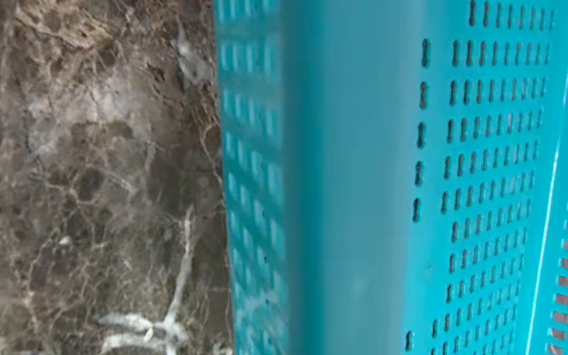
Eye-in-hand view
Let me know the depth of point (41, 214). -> 0.166 metres
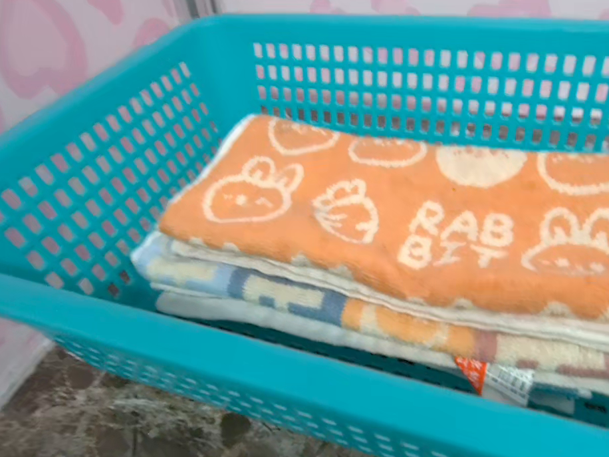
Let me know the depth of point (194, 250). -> 0.245 metres
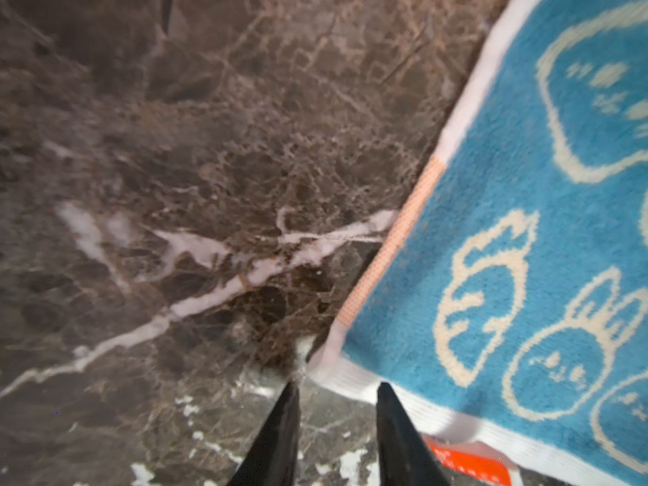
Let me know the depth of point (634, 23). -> 0.074 metres
